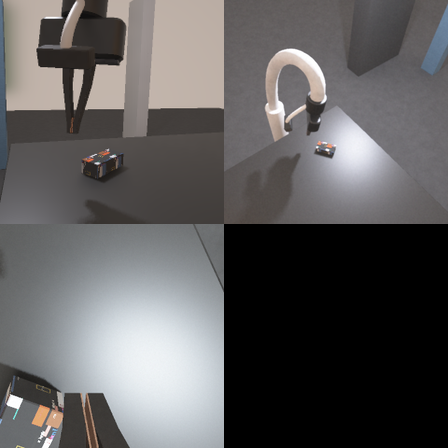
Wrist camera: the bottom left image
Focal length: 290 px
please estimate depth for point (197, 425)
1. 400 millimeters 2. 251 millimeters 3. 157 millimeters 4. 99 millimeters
2. 251 millimeters
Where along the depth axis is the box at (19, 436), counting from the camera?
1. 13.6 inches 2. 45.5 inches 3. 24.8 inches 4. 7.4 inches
4. 7.4 inches
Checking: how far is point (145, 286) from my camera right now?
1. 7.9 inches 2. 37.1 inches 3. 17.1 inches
1. 7.9 inches
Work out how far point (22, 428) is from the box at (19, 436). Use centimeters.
0.7 centimeters.
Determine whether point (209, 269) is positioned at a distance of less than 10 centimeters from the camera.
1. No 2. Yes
1. No
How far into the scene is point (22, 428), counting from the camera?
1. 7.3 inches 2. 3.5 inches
1. 7.3 inches
